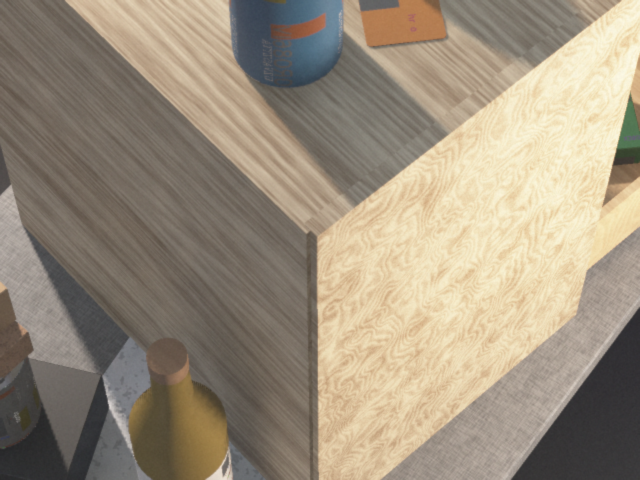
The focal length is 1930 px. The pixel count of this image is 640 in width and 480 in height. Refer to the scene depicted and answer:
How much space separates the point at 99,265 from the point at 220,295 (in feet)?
0.838

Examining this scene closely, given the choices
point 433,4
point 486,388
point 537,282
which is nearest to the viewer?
point 433,4

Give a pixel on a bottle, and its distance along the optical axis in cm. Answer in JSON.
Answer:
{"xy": [178, 422], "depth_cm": 144.2}

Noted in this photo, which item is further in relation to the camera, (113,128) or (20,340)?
(20,340)

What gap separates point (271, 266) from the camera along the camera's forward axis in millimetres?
1306

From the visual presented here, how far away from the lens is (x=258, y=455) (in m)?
1.635

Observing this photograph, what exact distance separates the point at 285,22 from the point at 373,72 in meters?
0.096

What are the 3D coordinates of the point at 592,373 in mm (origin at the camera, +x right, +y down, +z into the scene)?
(344, 169, 2437)

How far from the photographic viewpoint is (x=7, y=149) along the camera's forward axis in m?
1.671

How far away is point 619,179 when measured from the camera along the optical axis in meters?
1.802

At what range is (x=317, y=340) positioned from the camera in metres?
1.337

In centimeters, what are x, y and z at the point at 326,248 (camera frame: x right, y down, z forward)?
(0.4, 0.5, 123.5)

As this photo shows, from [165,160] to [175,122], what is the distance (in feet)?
0.231

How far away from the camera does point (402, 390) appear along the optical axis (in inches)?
60.77

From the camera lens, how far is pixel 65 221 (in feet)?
5.464

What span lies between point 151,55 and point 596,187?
0.428m

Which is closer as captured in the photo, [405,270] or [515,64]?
[515,64]

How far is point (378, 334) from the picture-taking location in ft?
4.640
